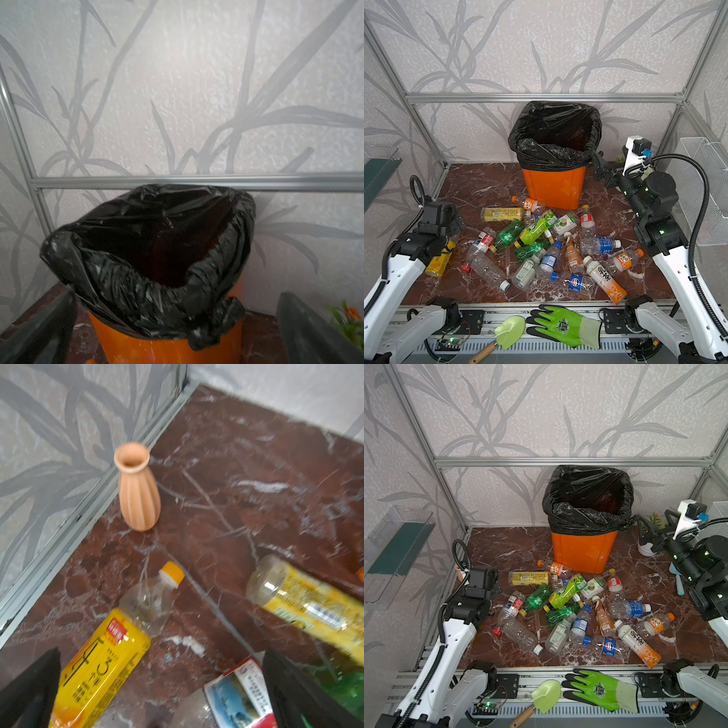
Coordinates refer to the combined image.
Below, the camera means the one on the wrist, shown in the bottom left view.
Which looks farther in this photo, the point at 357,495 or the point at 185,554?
the point at 357,495

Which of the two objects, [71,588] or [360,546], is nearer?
[71,588]

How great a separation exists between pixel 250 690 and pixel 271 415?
18.54 inches

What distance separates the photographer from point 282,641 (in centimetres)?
29.0

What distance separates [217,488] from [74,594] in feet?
0.936

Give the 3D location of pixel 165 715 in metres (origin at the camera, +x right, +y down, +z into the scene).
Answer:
(-0.021, 0.191, 0.246)

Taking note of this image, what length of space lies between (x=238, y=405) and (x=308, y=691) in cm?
51.2

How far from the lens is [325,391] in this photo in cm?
42.6

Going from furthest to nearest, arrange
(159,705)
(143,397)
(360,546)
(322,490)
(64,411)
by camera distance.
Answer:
(143,397) → (322,490) → (360,546) → (64,411) → (159,705)

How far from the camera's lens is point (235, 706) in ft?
0.670

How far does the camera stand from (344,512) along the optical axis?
0.374 metres

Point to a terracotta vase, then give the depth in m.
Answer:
[138, 490], 0.243 m

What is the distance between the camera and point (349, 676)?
267 mm

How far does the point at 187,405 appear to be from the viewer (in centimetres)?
44.5

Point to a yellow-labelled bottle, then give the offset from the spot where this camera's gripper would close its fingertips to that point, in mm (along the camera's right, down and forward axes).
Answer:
[103,663], offset (-72, 65, 113)

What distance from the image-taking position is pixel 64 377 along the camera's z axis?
0.261 meters

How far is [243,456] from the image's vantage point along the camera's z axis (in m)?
0.403

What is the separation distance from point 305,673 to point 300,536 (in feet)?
0.598

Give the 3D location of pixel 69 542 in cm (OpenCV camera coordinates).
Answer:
(-19.1, -0.5, 32.5)
